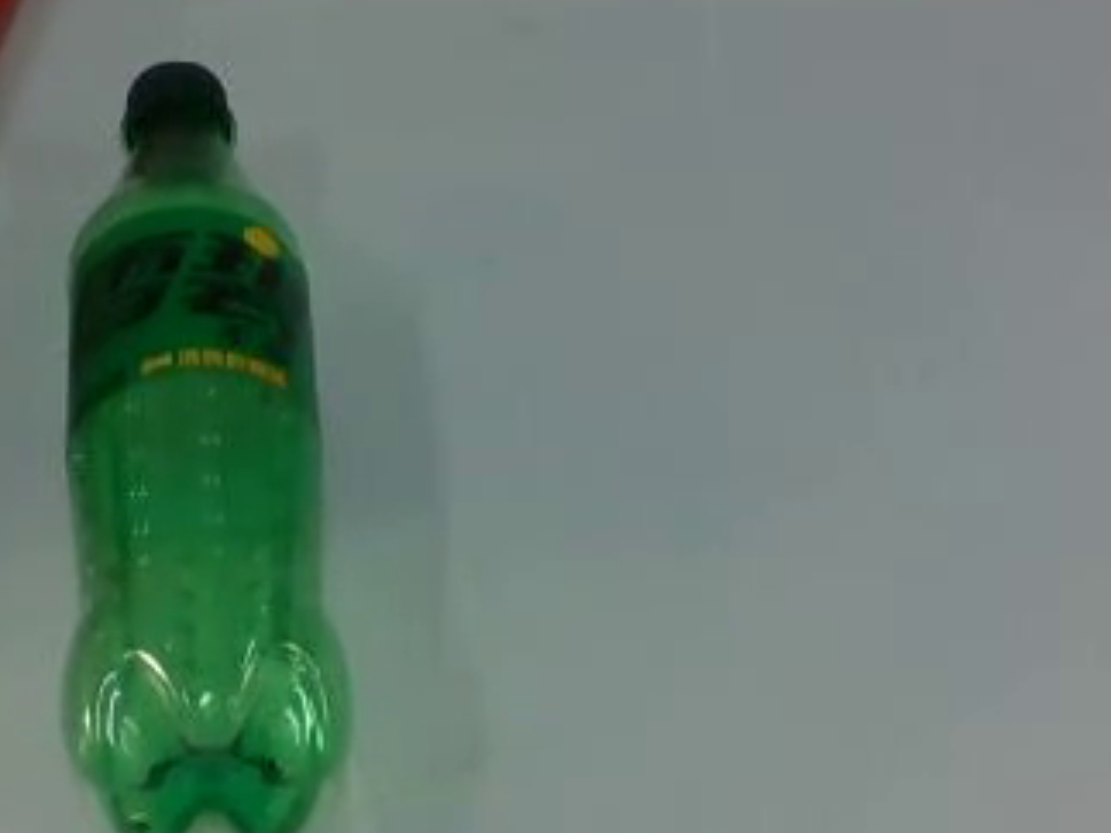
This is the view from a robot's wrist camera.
> How far back from the lens is the bottle at [208, 697]?
About 43.8 cm
> Not the length, the width: how wide is the bottle at [208, 697]?
About 5.8 cm
